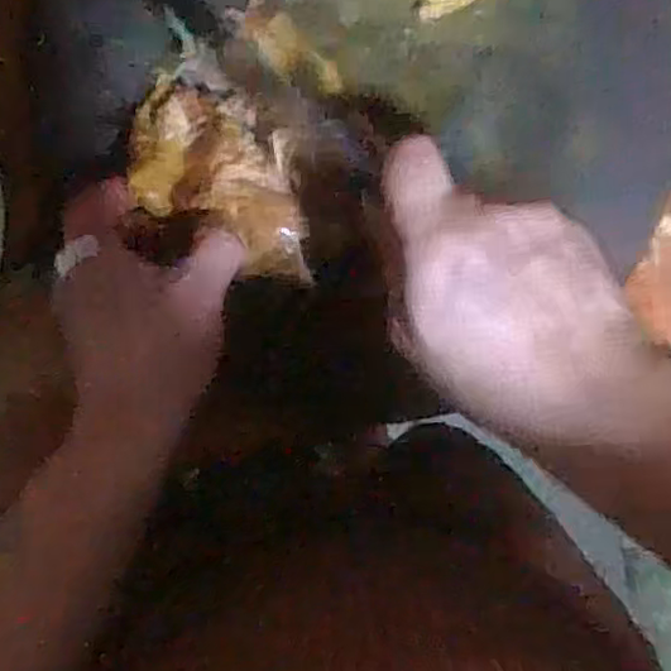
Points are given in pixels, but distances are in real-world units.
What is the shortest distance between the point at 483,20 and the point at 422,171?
0.178 metres

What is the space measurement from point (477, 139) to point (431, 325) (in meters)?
0.183

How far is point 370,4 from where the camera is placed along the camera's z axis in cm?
42.7

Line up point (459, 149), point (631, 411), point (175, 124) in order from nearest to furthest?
point (631, 411)
point (175, 124)
point (459, 149)

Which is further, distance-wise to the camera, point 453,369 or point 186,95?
point 186,95

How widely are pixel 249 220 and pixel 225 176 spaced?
25 mm

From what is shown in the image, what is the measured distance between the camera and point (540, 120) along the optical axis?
0.451 m

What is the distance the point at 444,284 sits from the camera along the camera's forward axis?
292mm

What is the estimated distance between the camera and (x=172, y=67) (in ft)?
1.355

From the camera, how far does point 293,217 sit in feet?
1.339

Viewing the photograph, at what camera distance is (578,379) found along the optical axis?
11.31 inches

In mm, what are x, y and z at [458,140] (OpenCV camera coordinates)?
(67, -107, 437)

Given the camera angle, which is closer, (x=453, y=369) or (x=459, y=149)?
(x=453, y=369)

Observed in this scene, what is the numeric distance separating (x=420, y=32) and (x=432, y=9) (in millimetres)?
14

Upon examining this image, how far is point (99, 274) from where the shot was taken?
33.9 centimetres

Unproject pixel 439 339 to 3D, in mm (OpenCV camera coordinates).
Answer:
(38, 1, 295)

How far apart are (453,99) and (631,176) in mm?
119

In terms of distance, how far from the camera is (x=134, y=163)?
387 mm

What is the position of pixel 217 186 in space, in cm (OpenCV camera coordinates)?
(-5.9, -7.5, 38.9)

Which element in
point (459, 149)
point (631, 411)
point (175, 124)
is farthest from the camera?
point (459, 149)

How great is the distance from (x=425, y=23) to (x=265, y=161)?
12.0cm

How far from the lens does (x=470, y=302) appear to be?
0.291 m

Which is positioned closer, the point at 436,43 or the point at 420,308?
the point at 420,308
